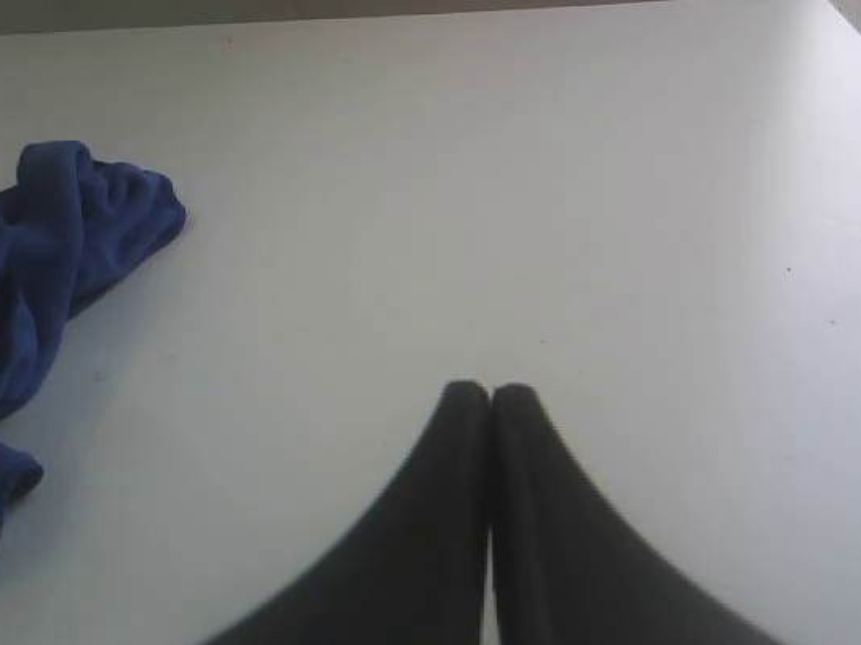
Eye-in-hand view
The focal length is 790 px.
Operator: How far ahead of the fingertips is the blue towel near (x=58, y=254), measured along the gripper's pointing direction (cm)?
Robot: 25
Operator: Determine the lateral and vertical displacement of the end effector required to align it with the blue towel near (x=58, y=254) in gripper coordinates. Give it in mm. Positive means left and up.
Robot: (201, -70)
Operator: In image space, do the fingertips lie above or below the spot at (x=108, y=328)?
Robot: below
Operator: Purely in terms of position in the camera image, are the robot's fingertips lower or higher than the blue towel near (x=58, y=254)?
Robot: lower
